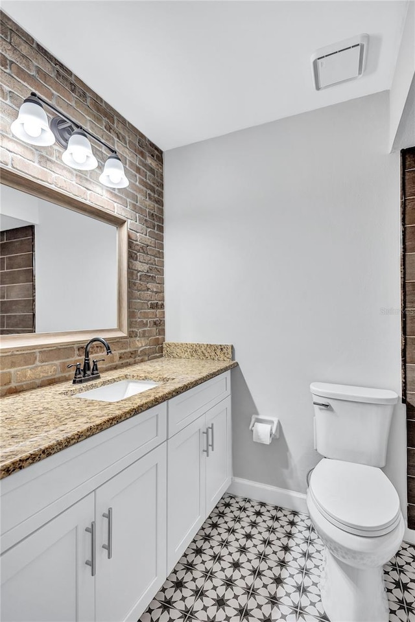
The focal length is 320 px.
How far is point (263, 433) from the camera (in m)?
2.014
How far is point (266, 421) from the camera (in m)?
2.088
